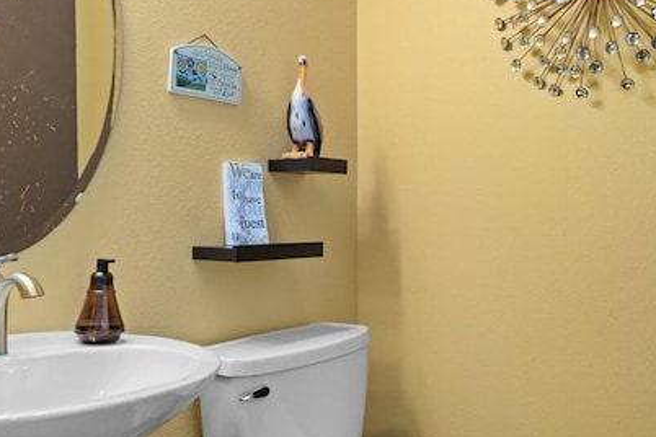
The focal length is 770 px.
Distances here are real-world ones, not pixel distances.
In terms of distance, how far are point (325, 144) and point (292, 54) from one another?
0.86ft

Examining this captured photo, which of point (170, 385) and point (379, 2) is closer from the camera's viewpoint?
point (170, 385)

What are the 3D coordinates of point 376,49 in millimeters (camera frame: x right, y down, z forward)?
(139, -483, 2190)

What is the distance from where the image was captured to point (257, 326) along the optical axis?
6.29 ft

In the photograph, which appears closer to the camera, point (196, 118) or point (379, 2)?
point (196, 118)

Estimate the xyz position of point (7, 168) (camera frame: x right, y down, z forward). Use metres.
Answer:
(-0.57, -0.09, 1.43)

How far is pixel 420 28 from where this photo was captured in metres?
2.09

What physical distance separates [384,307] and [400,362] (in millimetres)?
162

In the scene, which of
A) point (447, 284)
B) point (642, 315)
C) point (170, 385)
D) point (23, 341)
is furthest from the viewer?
point (447, 284)

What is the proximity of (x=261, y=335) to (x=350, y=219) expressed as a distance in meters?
0.48

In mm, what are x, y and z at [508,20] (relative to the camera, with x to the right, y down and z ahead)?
(462, -508, 1931)

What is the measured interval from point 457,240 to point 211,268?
2.15 feet

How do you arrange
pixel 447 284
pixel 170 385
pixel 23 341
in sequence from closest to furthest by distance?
1. pixel 170 385
2. pixel 23 341
3. pixel 447 284

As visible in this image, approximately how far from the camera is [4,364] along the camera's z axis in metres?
1.26

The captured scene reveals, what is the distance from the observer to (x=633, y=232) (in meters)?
1.74

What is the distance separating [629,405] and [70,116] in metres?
1.38

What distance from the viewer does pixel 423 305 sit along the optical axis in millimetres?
2094

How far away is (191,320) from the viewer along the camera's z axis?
69.1 inches

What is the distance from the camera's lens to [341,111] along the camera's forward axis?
7.15 feet

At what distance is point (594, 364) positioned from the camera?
5.91ft

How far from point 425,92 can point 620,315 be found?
79 cm

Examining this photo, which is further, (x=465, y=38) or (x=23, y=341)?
(x=465, y=38)

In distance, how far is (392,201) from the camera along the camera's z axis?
2158 mm
